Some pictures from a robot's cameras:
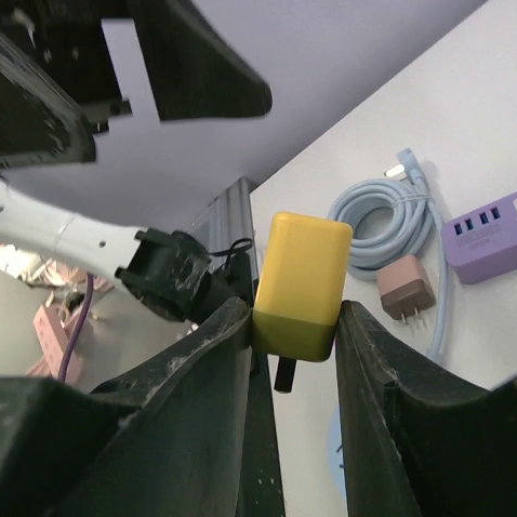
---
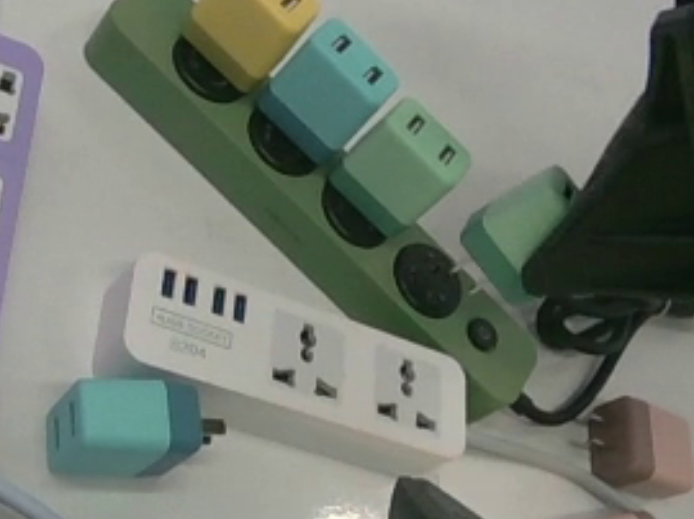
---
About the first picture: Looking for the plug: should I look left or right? right
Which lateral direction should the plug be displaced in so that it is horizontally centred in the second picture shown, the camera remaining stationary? right
